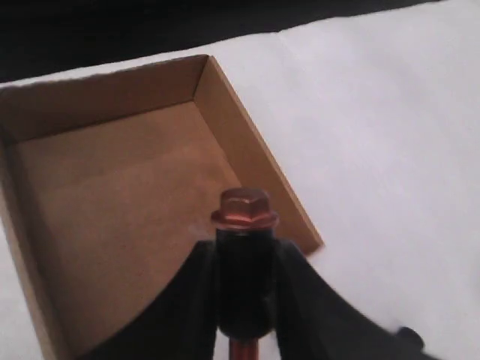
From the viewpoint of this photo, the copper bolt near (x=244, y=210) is 10 cm away.
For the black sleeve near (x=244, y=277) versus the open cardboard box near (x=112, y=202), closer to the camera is the black sleeve.
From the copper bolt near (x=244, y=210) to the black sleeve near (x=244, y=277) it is 2 cm.
